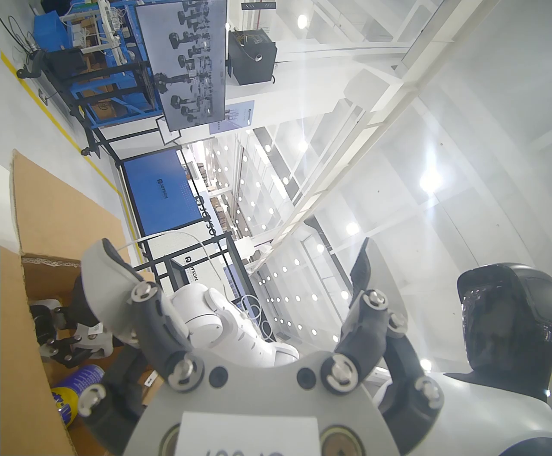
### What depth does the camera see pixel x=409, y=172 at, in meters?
4.296 m.

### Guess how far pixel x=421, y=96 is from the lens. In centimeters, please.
395.7 cm or so.

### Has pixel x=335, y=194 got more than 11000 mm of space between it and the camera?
no

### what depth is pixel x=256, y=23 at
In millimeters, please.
About 3588 mm.

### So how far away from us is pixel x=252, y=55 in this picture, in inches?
It's 113.7 in away.

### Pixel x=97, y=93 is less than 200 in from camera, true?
yes

